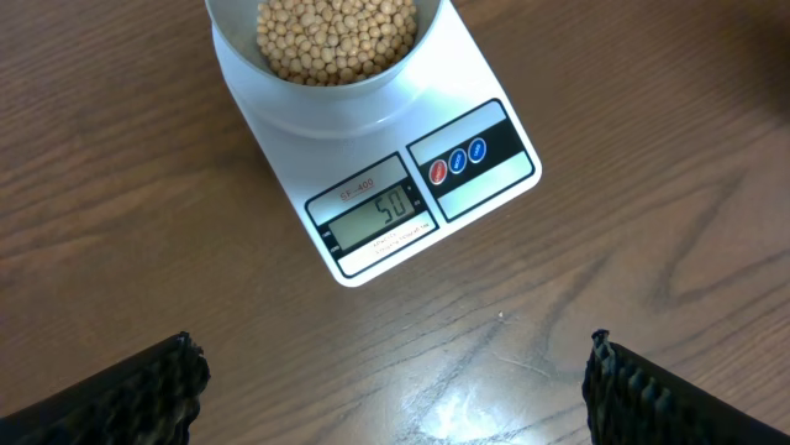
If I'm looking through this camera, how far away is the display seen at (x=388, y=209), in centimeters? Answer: 25.0
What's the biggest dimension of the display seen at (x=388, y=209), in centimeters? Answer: 5.0
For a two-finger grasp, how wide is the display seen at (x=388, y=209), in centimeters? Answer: 1.8
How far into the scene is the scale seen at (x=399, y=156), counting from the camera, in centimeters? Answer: 25.0
